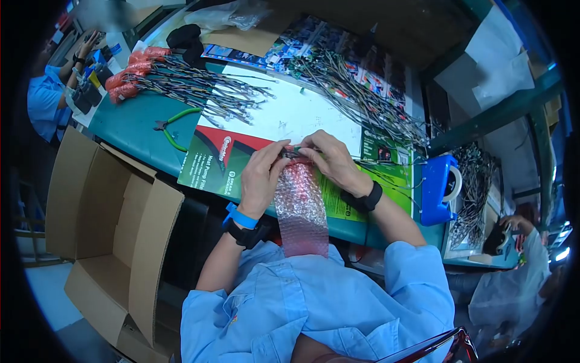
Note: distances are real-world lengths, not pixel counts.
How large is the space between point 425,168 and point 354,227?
314mm

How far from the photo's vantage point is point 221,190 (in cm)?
34.5

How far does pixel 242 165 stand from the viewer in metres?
0.368

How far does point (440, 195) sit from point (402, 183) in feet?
0.426

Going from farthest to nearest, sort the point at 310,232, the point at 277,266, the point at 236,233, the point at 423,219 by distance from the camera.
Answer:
the point at 423,219 > the point at 310,232 > the point at 277,266 > the point at 236,233

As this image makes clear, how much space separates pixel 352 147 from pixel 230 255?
0.361m

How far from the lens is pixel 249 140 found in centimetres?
38.2

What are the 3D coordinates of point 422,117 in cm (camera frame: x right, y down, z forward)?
(43.2, -21.1, 49.9)

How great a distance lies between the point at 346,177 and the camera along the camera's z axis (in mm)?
313

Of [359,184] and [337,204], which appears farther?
[337,204]

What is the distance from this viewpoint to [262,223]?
1.179 ft

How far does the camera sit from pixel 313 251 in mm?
399

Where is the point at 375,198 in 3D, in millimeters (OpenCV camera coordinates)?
(145, 35, 312)

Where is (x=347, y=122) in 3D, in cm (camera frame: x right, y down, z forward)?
(13.3, -14.4, 44.9)

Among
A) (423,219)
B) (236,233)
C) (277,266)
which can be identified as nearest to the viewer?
(236,233)

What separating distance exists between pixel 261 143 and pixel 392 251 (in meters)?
0.343

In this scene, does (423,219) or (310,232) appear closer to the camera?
(310,232)

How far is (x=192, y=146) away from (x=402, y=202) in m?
0.531

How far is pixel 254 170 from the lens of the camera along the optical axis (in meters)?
0.308

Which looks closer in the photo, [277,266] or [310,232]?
[277,266]

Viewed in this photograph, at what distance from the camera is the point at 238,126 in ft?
1.250

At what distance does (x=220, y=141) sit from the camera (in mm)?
365

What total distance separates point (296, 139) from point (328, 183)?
0.120m
